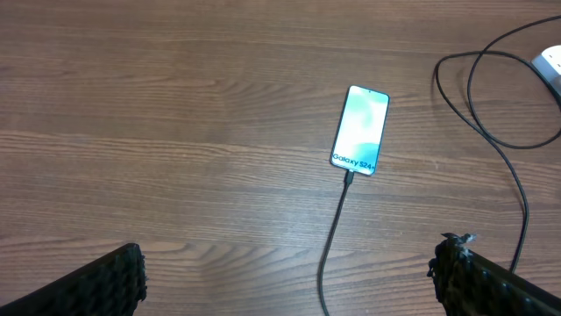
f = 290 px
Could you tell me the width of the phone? 7.5 centimeters
